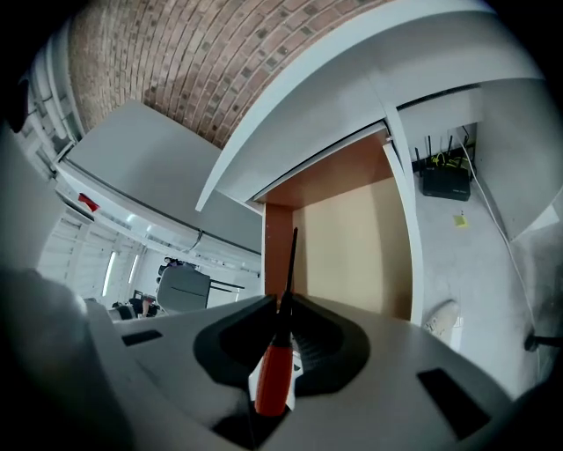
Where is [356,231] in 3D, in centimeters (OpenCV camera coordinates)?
(15.1, 0.5, 25.3)

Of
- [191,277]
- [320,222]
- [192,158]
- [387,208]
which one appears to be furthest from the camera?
[191,277]

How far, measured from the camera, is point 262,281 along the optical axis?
0.984ft

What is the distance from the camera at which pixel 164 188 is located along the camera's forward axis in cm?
46.5

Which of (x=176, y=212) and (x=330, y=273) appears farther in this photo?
(x=176, y=212)

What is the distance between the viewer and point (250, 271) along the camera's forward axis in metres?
1.245

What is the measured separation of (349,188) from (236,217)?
59.2 cm

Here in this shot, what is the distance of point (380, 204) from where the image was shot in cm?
22.3

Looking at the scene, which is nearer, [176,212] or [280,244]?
[280,244]

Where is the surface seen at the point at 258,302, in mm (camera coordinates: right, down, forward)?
(-18, 52, 86)

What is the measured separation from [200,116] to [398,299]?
110.2 cm

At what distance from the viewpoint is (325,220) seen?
0.312 meters

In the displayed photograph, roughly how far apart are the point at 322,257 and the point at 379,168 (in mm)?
220

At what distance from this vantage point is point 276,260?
1.077ft

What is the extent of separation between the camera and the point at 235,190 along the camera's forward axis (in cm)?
26.7

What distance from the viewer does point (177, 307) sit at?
79.0cm

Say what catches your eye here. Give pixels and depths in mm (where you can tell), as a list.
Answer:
- screwdriver (274, 378)
- drawer (353, 238): 256 mm

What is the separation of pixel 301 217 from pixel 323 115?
10.89 inches
